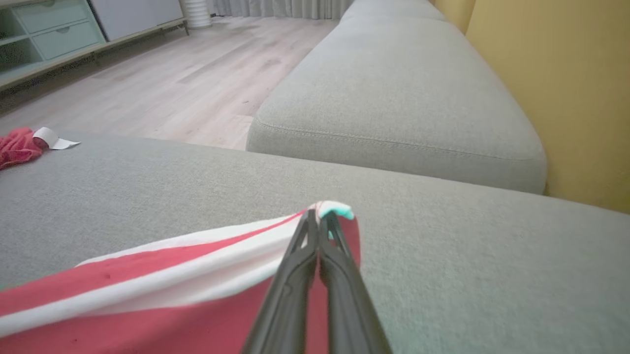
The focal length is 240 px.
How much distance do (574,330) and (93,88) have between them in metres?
2.233

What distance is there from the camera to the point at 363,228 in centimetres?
21.8

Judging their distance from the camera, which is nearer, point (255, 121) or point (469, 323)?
point (469, 323)

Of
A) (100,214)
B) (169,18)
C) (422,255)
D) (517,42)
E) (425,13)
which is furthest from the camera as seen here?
(169,18)

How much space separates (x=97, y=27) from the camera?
1.625 m

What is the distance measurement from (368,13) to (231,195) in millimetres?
1322

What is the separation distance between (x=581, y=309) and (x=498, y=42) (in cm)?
88.9

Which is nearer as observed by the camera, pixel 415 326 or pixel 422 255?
pixel 415 326

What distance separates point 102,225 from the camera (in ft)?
0.724

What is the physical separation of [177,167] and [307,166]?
0.160m

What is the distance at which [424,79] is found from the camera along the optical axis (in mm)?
510

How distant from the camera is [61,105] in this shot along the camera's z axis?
4.382 feet

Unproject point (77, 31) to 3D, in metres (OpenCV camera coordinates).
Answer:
(-1.595, -1.113, 1.518)

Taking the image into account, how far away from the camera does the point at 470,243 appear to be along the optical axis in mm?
210

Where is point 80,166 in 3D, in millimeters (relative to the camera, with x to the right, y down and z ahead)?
(-300, -39, 300)

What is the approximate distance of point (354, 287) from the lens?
0.218 ft

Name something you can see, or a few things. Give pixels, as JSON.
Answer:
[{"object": "garment", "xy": [147, 280]}]

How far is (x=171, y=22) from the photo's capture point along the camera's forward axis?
2.204 meters
